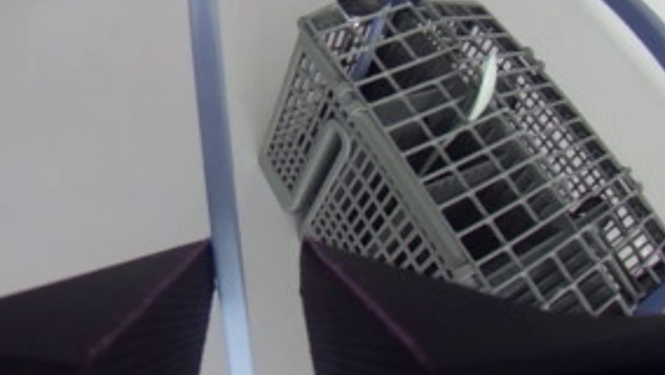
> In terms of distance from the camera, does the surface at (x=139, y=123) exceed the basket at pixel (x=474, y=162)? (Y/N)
Y
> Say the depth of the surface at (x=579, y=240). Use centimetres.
approximately 23.5 centimetres
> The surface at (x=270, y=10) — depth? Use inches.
approximately 18.0 inches
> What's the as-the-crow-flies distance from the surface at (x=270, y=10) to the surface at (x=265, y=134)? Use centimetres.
approximately 17.2 centimetres
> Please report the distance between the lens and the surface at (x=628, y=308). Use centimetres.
approximately 21.7 centimetres
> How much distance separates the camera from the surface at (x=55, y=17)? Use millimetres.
approximately 371 millimetres
